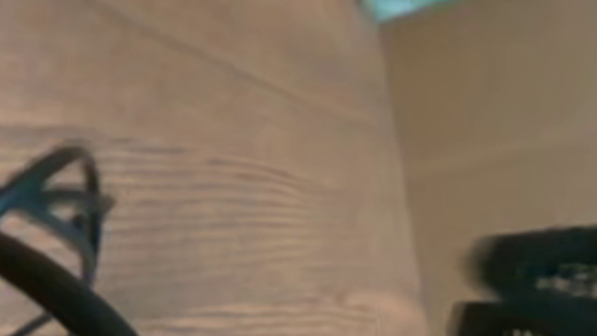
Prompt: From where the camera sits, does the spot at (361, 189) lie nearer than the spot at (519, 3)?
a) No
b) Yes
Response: b)

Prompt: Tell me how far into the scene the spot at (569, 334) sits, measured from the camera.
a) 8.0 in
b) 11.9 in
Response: a)

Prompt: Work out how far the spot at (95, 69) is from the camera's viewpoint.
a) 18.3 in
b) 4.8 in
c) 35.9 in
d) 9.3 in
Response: a)

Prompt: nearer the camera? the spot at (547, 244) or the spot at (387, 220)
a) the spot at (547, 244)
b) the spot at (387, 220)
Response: a)

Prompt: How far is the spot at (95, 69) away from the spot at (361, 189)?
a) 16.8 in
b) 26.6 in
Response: a)

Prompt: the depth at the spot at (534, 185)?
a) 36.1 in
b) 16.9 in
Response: a)

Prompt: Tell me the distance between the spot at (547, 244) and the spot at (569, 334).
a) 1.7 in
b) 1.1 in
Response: b)

